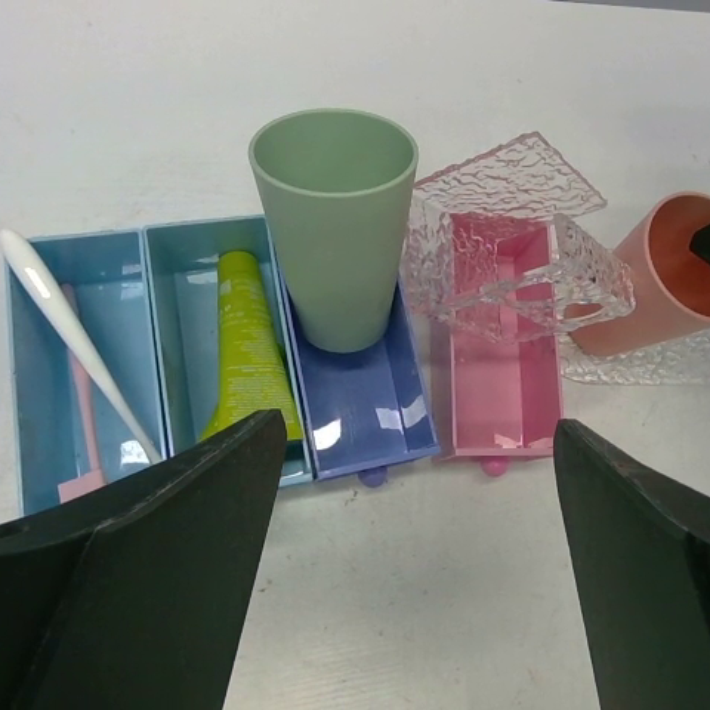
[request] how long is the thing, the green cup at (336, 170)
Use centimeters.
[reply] 14
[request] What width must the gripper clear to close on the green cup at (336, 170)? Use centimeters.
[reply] 7
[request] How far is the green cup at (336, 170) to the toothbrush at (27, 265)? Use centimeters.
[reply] 18
